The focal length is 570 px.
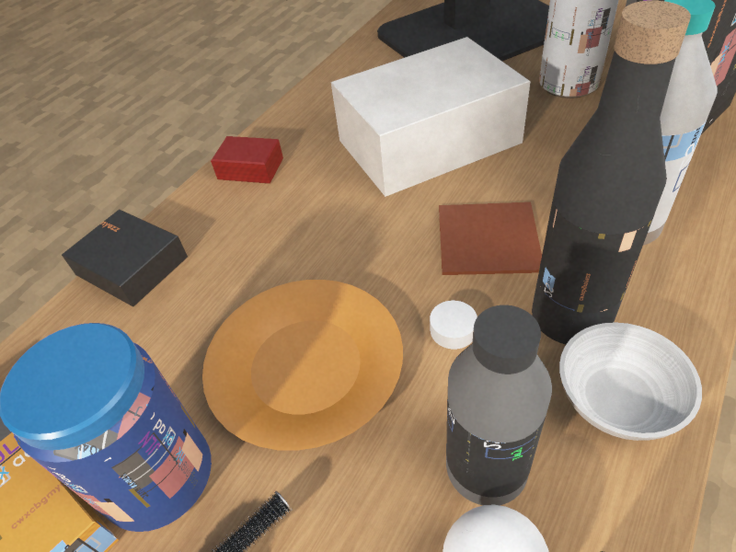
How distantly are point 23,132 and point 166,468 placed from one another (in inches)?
79.58

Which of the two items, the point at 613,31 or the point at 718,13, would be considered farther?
the point at 613,31

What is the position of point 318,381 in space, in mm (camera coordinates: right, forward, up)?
(-36, 419, -77)

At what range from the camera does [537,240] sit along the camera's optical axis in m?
0.492

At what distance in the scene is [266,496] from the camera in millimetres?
370

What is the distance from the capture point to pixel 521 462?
1.022 ft

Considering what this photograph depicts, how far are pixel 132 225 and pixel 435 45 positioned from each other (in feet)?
1.439

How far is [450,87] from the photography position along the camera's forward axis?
54.3 centimetres

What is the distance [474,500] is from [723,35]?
0.411m

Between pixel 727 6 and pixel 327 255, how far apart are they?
1.198 ft

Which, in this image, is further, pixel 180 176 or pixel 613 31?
pixel 180 176

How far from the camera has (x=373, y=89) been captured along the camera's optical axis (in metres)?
0.553

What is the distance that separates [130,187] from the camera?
1.683 metres

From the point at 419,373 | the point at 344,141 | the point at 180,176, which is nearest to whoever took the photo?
the point at 419,373

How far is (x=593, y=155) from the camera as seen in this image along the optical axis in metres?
0.317

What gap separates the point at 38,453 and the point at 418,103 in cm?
40.7

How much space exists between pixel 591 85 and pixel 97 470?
59.1 centimetres

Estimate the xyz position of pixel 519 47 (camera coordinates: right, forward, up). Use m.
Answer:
(0.185, 0.702, 0.280)

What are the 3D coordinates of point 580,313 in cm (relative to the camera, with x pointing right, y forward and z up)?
(14.6, 39.5, -2.6)

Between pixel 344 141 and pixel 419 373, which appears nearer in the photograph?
pixel 419 373

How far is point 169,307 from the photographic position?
0.485 meters

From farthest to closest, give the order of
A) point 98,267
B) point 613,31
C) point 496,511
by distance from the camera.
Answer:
1. point 613,31
2. point 98,267
3. point 496,511

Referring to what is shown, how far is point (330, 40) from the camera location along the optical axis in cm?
218.3
